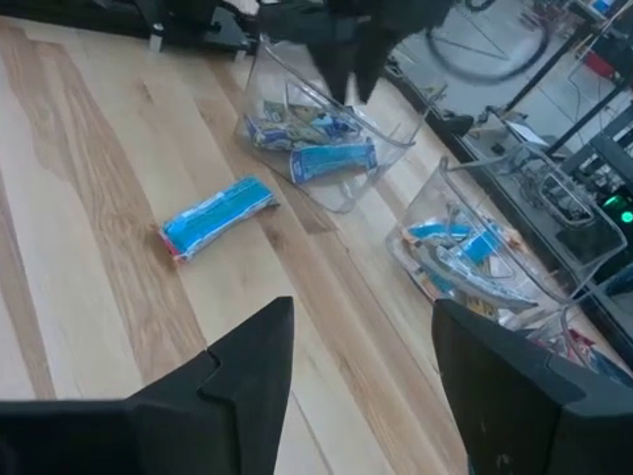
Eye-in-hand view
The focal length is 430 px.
> the depth at the spot at pixel [500, 363]?
A: 0.9 centimeters B: 3.6 centimeters C: 1.8 centimeters D: 7.2 centimeters
D
> distance the spot at pixel [460, 87] and the spot at pixel [500, 363]
A: 896.9 centimeters B: 427.2 centimeters
B
> What's the distance between the spot at pixel [152, 300] and the spot at pixel [553, 275]?
A: 52.3 centimeters B: 32.3 centimeters C: 20.0 centimeters
A
> In terms of distance to the camera, which is greater: the spot at pixel [553, 275] or the spot at pixel [367, 86]?
A: the spot at pixel [367, 86] B: the spot at pixel [553, 275]
B
> Depth reading at the spot at pixel [152, 300]?
A: 50.9 centimeters B: 9.7 centimeters C: 29.3 centimeters D: 16.9 centimeters
C
> So how far away from us is the spot at pixel [524, 28] in this picture?
A: 220.5 centimeters B: 562.4 centimeters C: 352.2 centimeters
C
